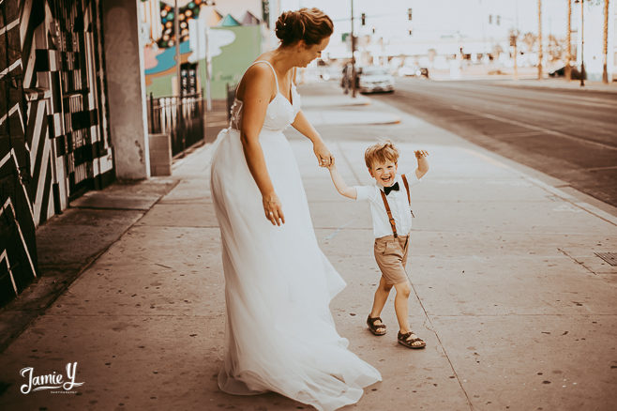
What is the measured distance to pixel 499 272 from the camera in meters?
5.64

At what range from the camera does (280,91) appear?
11.2ft

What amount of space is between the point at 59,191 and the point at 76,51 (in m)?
1.92

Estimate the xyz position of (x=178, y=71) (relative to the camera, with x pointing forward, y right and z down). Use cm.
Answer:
(1358, -245, -252)

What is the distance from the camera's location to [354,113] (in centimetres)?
2438

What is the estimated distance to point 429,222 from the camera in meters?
7.52

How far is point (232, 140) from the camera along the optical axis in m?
3.46

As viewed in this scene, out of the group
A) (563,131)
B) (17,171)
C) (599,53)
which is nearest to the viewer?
(17,171)

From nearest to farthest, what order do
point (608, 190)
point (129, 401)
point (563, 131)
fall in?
1. point (129, 401)
2. point (608, 190)
3. point (563, 131)

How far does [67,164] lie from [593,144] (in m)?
11.6

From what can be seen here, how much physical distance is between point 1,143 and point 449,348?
3129mm

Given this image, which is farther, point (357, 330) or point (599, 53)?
point (599, 53)

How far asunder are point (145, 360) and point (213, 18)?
41.5 m

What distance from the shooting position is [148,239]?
6652mm

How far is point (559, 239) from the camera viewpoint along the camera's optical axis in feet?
22.0

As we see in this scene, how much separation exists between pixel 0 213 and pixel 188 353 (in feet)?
5.40

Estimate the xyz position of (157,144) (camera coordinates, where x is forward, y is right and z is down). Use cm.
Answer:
(1047, -221, -88)

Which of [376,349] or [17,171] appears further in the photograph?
[17,171]

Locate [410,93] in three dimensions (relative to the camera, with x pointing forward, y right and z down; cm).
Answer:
(4288, 607, -668)

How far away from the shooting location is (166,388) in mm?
3605

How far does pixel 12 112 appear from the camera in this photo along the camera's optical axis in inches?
191

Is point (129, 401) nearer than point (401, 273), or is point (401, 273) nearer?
point (129, 401)

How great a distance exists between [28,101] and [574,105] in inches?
1005
